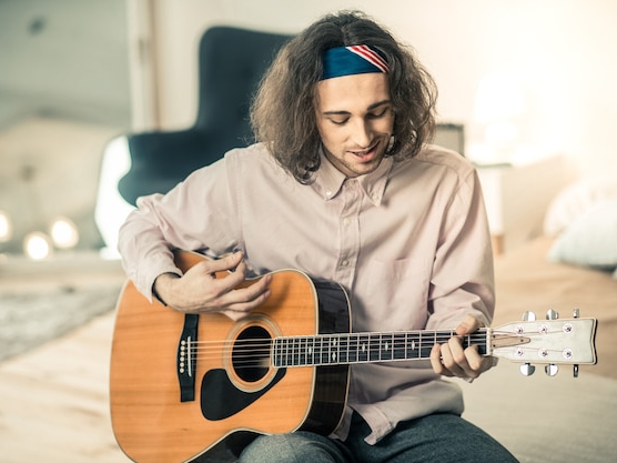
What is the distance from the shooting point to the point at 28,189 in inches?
173

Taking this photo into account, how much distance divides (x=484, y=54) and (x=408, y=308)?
2240 mm

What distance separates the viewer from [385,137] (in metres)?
1.25

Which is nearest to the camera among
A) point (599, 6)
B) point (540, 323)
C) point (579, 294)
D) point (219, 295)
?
point (540, 323)

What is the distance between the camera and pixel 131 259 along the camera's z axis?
1.44 metres

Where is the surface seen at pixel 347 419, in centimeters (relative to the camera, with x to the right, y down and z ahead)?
(6, 30, 128)

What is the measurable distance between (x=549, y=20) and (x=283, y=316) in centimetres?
231

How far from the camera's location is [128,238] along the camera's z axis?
4.83 feet

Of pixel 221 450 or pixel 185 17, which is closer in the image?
pixel 221 450

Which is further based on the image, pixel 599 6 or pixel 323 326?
pixel 599 6

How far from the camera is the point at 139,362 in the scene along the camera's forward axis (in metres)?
1.42

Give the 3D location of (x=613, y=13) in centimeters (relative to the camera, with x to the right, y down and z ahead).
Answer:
(116, -83, 299)

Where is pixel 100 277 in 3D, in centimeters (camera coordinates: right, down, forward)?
(-106, 23, 404)

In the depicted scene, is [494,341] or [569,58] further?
[569,58]

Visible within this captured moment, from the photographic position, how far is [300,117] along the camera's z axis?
1.27 m

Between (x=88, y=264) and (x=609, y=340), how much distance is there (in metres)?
2.94

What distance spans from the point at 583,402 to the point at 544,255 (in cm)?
74

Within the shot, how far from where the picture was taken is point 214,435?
1.30 metres

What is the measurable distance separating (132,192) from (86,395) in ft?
2.94

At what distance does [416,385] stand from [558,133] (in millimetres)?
2170

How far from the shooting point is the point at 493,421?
5.65ft

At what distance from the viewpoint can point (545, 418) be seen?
1718 mm

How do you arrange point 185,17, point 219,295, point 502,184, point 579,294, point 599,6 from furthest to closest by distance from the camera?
point 185,17
point 599,6
point 502,184
point 579,294
point 219,295
